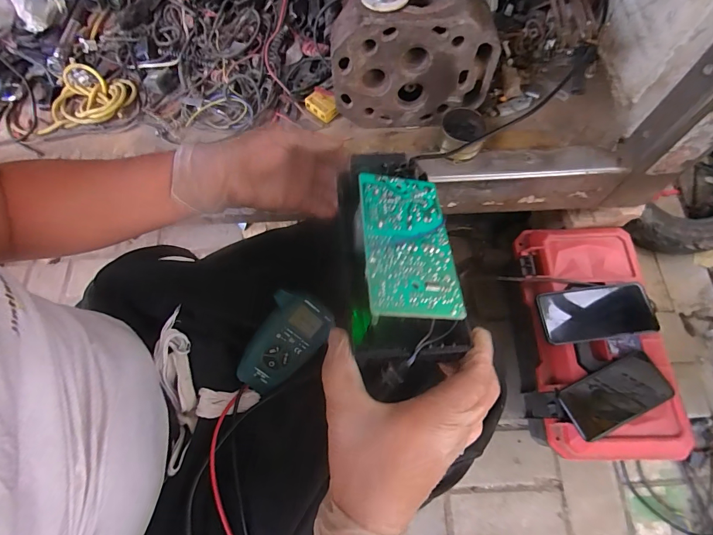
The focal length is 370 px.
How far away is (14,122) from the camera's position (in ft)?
1.984

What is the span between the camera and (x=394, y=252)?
26.5 centimetres

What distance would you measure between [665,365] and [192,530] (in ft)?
2.072

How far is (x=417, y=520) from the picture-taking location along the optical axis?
2.089 feet

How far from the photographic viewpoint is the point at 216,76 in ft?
1.943

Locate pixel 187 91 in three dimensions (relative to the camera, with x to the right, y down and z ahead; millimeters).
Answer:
(-276, -286, 597)

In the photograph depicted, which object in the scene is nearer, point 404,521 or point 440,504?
point 404,521

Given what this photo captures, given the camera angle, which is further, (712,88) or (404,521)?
(712,88)

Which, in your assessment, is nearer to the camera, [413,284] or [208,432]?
[413,284]

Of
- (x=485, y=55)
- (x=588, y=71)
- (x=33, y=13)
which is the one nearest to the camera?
(x=485, y=55)

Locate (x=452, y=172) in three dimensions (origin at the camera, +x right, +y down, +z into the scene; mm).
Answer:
(139, -138, 531)

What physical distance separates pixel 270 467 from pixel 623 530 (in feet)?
2.121

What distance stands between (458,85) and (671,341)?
0.649 metres

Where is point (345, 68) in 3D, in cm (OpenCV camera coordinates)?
(-1.5, -25.4, 46.8)

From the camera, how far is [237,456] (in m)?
0.336

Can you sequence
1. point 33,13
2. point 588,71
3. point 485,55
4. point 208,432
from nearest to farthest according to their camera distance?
point 208,432 → point 485,55 → point 588,71 → point 33,13

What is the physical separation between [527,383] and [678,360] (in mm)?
323

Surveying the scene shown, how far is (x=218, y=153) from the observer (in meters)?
0.340

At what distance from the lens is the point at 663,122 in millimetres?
455

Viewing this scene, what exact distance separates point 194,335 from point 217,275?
67mm

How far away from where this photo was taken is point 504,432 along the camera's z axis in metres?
0.673

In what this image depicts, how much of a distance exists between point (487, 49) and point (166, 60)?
508 mm

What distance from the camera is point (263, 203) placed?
0.364 m
